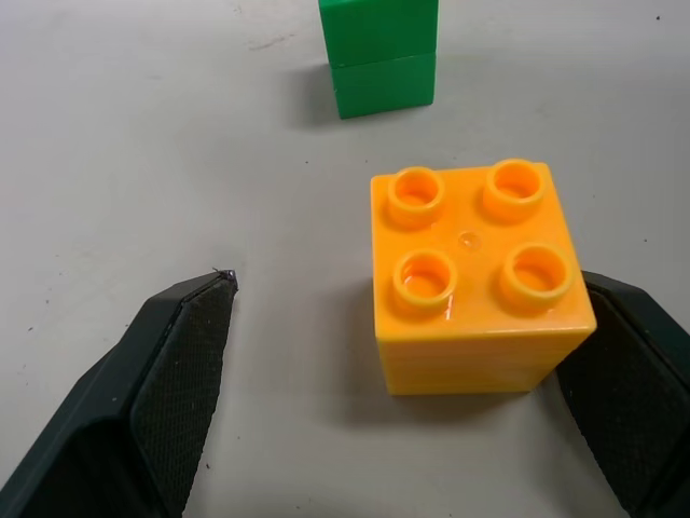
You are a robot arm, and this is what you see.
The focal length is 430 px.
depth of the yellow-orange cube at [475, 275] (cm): 7.1
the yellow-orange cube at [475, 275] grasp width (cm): 3.4
